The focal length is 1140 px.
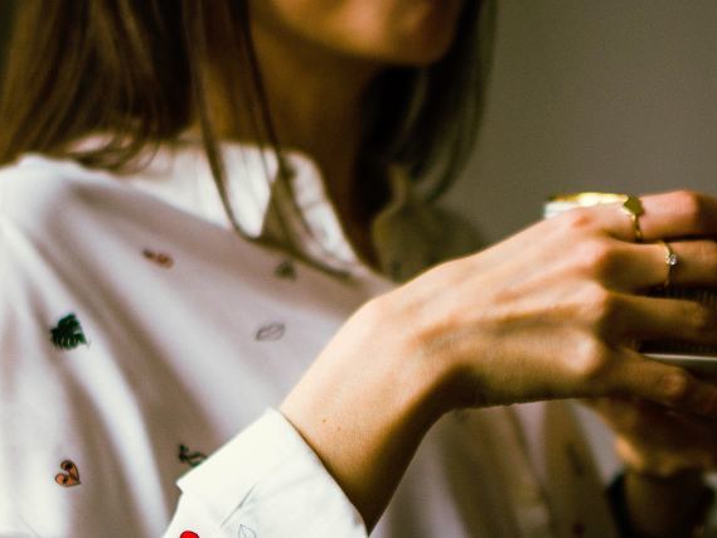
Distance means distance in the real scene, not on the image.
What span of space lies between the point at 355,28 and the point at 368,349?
10.3 inches

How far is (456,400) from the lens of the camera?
48cm

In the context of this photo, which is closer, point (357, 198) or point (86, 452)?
point (86, 452)

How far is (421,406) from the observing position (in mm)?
468

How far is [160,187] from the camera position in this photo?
2.23 feet

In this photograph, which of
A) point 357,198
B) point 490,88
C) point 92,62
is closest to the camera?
point 92,62

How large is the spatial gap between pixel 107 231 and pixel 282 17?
18 cm

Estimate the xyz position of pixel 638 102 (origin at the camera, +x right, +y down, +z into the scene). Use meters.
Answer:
(0.44, -0.26, 1.78)

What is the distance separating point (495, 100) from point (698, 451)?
1231 millimetres

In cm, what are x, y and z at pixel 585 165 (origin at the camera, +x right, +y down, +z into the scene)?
(36, -16, 182)

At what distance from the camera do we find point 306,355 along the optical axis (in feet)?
2.12

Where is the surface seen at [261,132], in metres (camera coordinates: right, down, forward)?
(-0.06, -0.09, 0.72)

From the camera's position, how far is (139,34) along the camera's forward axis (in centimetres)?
69

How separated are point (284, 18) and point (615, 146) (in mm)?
1189

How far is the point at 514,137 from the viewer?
6.21ft

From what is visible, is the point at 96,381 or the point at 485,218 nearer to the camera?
the point at 96,381

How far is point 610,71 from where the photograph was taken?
1808 mm

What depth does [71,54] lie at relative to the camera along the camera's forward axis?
0.71m

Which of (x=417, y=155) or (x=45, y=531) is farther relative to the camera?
(x=417, y=155)

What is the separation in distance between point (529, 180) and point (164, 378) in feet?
4.42

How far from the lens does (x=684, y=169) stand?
5.72ft

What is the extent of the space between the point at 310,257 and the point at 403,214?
189 millimetres

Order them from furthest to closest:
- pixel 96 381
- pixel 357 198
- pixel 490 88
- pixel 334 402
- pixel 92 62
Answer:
pixel 490 88
pixel 357 198
pixel 92 62
pixel 96 381
pixel 334 402
